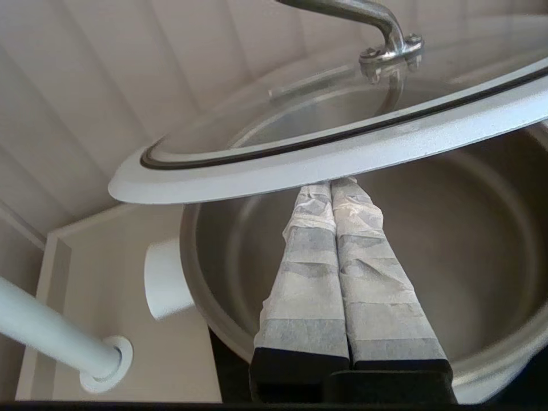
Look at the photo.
Input: Which is nearest the camera out of the point at (479,246) and the point at (182,113)? Tell me briefly.
Output: The point at (479,246), it seems.
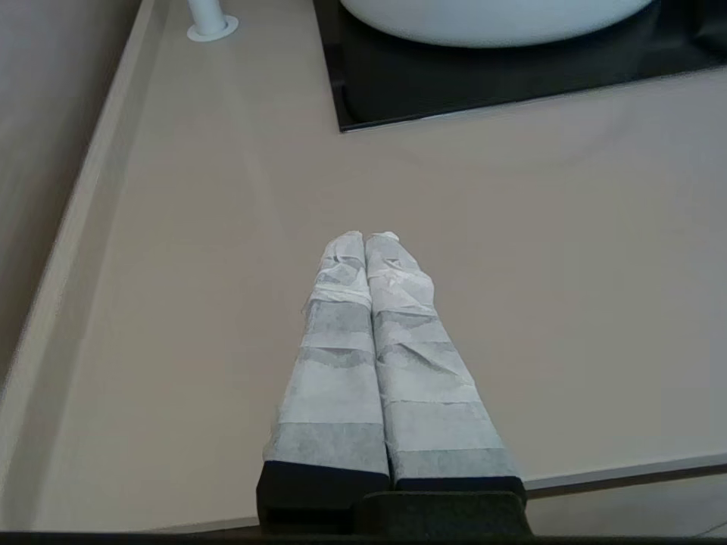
Input: Which is nearest the camera out of the point at (122,507) and the point at (248,366)? Tell me briefly.
Output: The point at (122,507), it seems.
